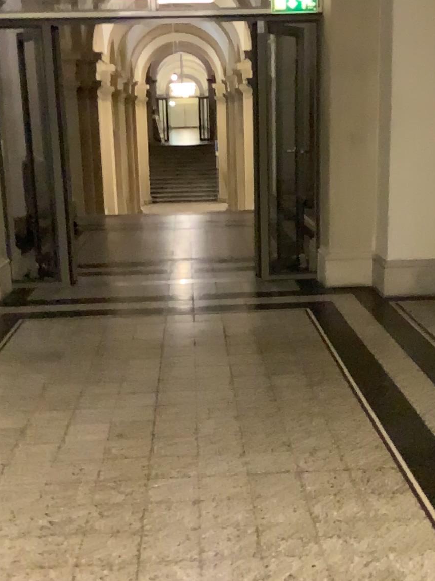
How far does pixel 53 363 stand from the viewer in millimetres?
4621

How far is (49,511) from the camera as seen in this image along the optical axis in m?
2.94

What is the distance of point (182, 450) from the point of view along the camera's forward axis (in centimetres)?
343

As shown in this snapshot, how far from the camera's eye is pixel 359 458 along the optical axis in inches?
131

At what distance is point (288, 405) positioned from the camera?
154 inches

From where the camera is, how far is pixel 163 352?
478cm

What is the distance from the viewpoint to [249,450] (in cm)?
342

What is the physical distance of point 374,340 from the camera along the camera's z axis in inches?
195
